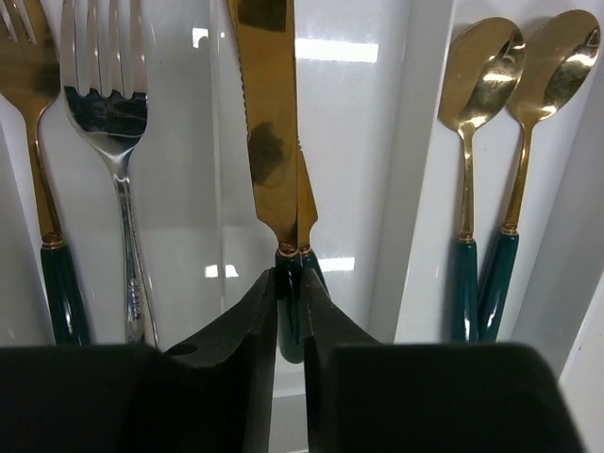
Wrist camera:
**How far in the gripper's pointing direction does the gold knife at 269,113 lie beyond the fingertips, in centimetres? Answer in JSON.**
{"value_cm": 2.1}

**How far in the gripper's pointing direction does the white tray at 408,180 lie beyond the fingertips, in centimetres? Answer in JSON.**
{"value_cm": 4.2}

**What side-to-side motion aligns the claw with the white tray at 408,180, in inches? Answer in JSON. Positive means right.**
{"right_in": 2.0}

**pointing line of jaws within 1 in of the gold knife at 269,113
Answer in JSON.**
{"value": false}

